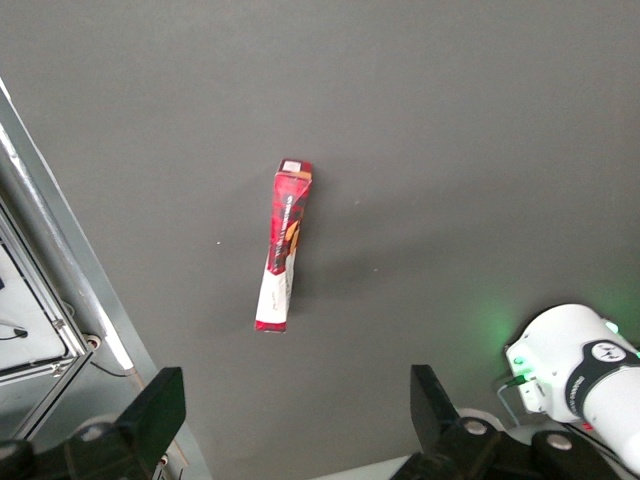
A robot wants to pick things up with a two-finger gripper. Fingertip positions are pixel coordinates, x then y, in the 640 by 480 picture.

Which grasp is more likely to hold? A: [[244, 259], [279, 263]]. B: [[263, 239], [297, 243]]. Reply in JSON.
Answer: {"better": "B", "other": "finger_hits_object"}

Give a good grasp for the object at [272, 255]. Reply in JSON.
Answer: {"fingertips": [[260, 249], [295, 254]]}

